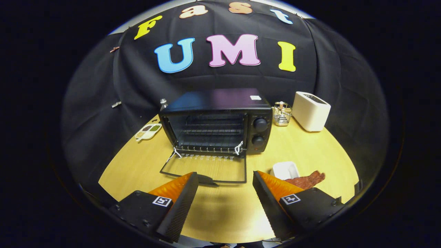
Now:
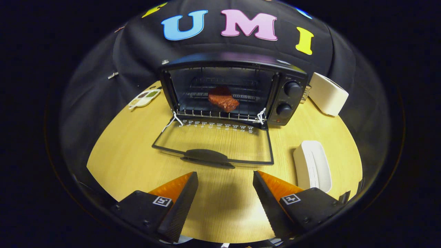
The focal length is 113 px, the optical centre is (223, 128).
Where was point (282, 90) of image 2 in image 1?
[252, 126]
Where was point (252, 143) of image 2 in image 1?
[235, 168]
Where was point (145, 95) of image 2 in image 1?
[148, 128]
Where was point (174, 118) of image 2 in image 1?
[175, 152]
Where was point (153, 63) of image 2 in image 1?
[152, 96]
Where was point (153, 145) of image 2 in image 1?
[160, 171]
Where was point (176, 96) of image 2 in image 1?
[175, 135]
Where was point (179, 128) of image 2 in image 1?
[179, 159]
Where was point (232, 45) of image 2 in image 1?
[220, 76]
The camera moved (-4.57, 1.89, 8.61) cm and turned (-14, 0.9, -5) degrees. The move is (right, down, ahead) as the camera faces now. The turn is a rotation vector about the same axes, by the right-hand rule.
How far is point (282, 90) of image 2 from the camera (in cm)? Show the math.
In image 1: (252, 126)
Lens distortion: too large to triangulate
Depth ≈ 19.6 cm
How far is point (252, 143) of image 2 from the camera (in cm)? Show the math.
In image 1: (235, 168)
Lens distortion: too large to triangulate
Depth ≈ 25.8 cm
